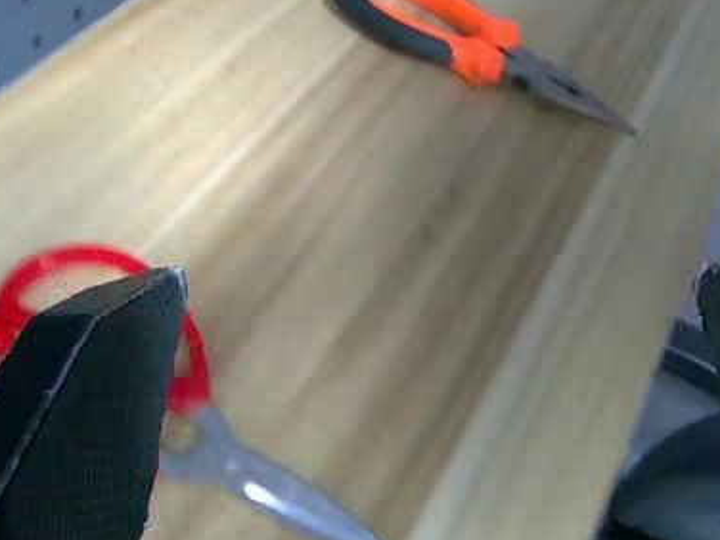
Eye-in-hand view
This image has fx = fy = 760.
Q: camera to pixel (575, 424) distance pls
In inches, please.
A: approximately 11.1 inches
Q: I'd like the distance from the camera to pixel (200, 203). In inches, please.
A: approximately 12.1 inches
Q: Find the depth of pixel (420, 276). In inches, please.
A: approximately 12.0 inches
Q: Is pixel (382, 441) more than 5 inches from where the picture was taken? True or false?
A: true
Q: Pixel (290, 510) or pixel (521, 334), which one's closer?
A: pixel (290, 510)
